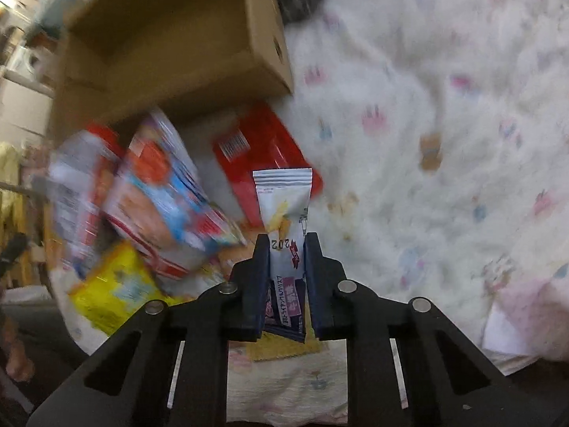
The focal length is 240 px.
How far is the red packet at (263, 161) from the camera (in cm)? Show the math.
Actual size ≈ 6.4 cm
Edges: (231, 185), (293, 140)
Apparent size = √((293 − 231)² + (185 − 140)²) = 77 px
Distance from the camera = focal length × actual size ÷ apparent size = 240 × 6.4 ÷ 77 = 19.9 cm
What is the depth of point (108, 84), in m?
0.28
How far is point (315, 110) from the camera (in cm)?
19.6
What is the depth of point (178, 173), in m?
0.16
